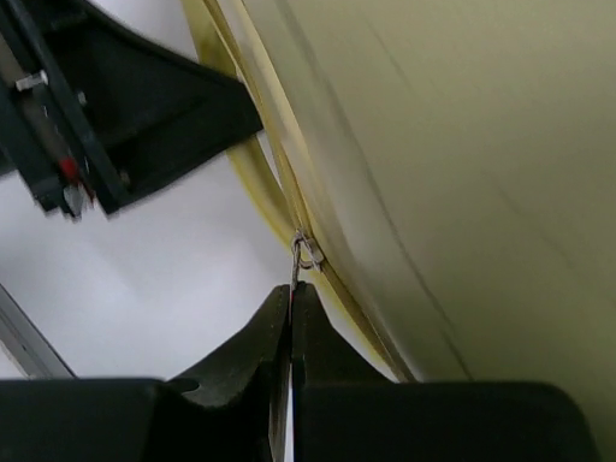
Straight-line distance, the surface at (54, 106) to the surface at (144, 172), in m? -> Around 0.038 m
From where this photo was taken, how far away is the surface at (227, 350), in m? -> Around 0.093 m
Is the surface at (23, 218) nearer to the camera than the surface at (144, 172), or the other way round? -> The surface at (144, 172)
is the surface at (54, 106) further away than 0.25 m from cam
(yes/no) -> No
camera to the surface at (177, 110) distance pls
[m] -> Around 0.181 m
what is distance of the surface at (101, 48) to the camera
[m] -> Around 0.166 m
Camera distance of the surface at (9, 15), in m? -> Around 0.147 m
